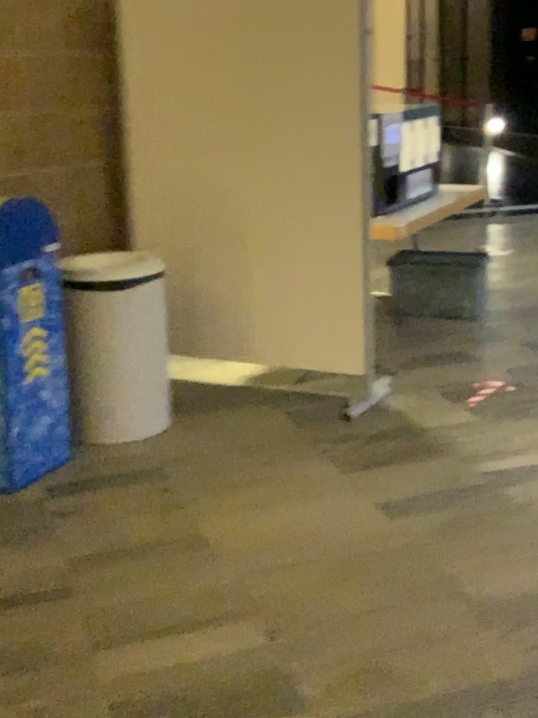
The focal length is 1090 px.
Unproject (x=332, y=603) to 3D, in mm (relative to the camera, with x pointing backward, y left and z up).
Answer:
(-3211, -183, -695)

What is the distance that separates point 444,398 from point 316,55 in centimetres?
163

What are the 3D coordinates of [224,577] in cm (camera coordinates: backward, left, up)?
(-339, 13, -65)

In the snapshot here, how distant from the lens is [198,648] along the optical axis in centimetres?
300

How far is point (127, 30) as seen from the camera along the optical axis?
4851mm

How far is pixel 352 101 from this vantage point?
15.1 feet

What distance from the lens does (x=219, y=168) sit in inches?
191

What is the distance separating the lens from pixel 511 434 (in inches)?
177

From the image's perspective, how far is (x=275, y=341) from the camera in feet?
16.1

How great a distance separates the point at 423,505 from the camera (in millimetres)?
3835

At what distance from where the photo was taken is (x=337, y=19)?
4.51 meters

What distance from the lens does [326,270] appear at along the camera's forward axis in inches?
189

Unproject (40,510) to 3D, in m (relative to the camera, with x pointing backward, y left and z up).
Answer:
(-3.95, 0.80, -0.53)

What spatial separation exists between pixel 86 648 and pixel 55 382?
1405 millimetres
